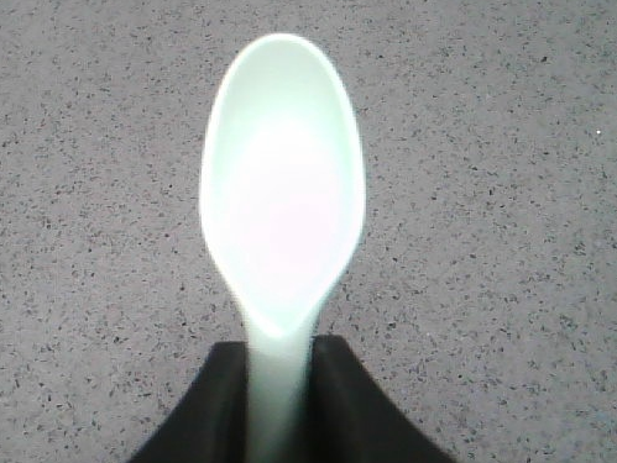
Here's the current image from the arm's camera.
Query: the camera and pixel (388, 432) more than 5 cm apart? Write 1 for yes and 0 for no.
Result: 1
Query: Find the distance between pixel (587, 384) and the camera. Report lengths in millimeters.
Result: 303 mm
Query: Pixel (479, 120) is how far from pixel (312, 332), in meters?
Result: 0.298 m
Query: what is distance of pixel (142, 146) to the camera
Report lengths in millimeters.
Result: 358 mm
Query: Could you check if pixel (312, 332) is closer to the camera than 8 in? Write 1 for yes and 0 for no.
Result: 1
